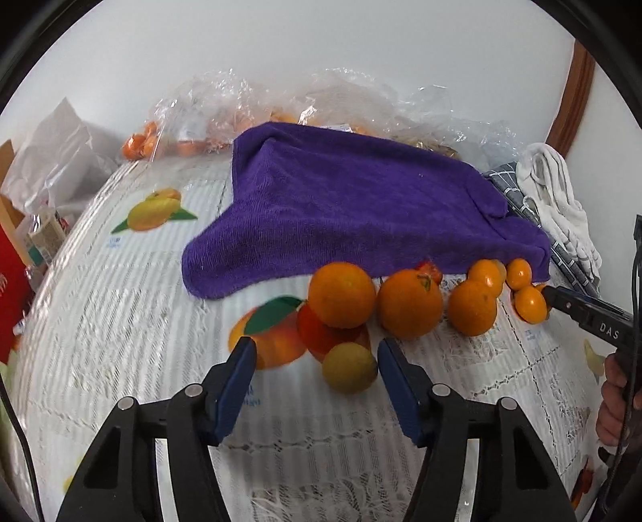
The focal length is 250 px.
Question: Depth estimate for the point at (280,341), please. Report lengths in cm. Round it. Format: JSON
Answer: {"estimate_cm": 13}

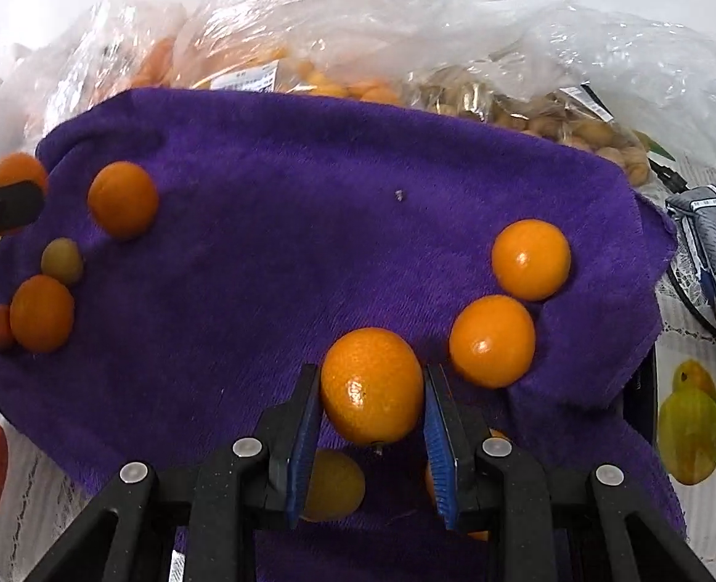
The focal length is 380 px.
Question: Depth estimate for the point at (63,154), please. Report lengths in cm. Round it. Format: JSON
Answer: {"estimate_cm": 19}

